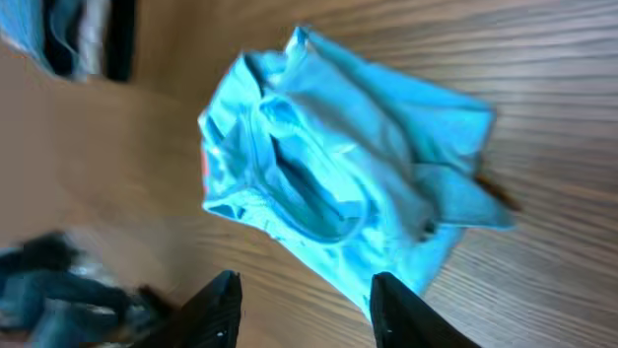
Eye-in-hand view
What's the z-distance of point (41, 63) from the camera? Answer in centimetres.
40.4 centimetres
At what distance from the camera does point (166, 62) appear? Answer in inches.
17.4 inches
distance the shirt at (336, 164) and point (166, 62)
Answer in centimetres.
34.2 centimetres
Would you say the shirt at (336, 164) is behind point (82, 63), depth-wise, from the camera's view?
Nope
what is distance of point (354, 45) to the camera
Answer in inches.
10.8 inches
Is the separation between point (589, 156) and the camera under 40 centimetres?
Yep
